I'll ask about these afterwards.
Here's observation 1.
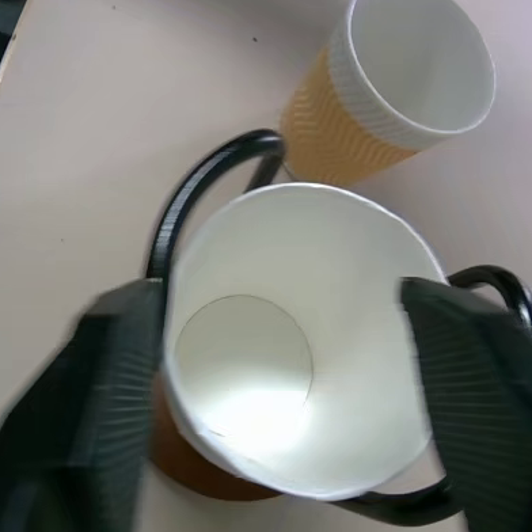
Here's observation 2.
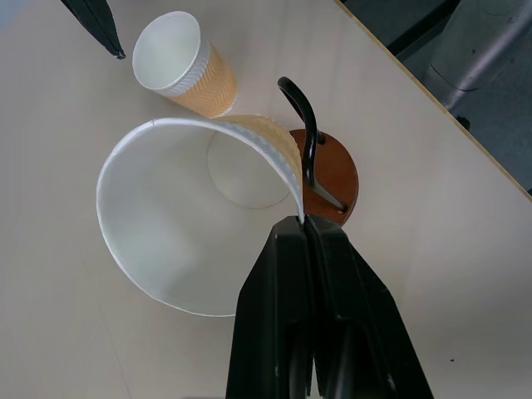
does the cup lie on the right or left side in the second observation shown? left
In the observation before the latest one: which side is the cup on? right
